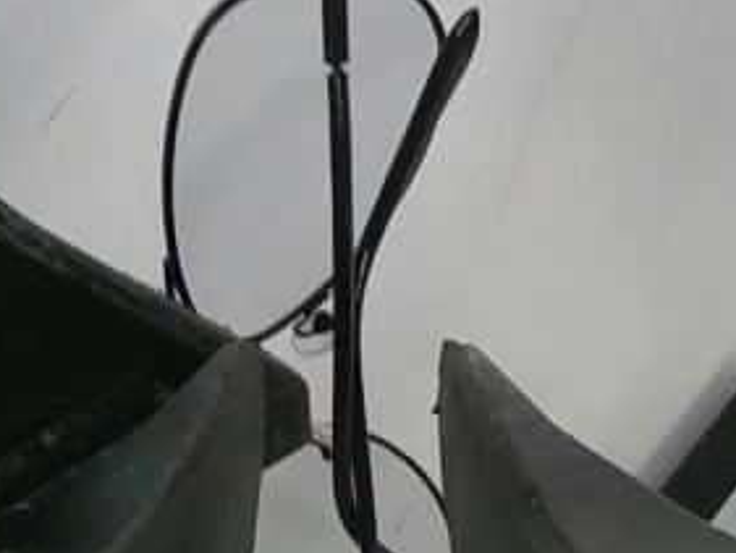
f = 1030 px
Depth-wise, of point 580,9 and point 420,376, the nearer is point 420,376.
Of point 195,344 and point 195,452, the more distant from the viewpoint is point 195,344.
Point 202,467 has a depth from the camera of 3.9 inches.
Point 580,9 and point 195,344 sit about 14.8 inches from each other.
